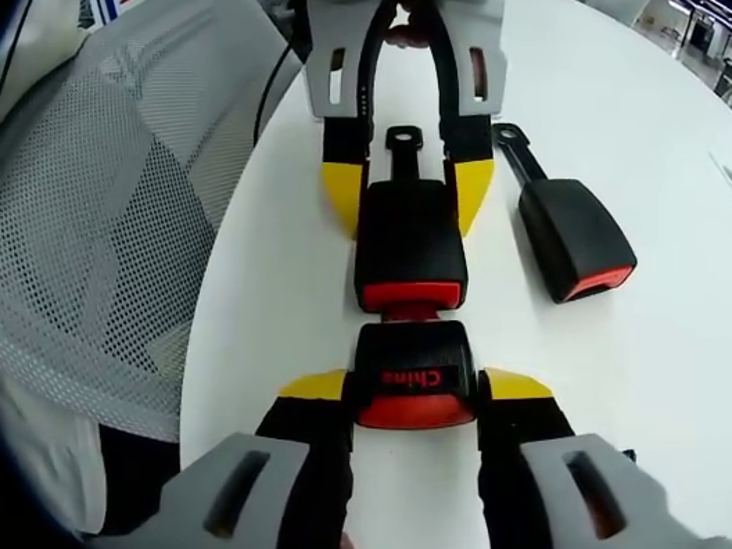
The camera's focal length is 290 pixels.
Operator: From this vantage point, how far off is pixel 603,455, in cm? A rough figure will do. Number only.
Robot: 4
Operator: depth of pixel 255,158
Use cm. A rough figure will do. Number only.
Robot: 23
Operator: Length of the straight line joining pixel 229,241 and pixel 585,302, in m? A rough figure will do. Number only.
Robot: 0.23
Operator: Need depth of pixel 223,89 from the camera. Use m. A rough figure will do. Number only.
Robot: 0.24
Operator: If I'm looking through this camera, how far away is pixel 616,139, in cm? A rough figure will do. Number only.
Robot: 20
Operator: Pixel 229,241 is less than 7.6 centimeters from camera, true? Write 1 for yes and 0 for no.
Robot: 0
